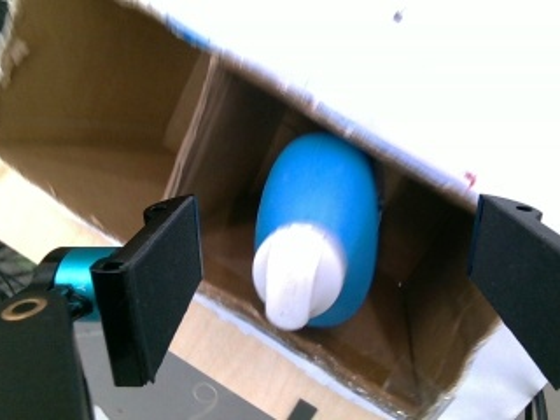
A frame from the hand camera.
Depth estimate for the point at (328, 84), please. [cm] roughly 30.6 cm
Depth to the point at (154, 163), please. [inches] roughly 11.7 in
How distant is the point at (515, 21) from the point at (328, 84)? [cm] roughly 14.2 cm
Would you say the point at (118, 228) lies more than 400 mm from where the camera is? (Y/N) N
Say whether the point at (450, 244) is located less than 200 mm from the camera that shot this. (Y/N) N
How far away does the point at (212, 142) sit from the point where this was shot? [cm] roughly 20.4 cm
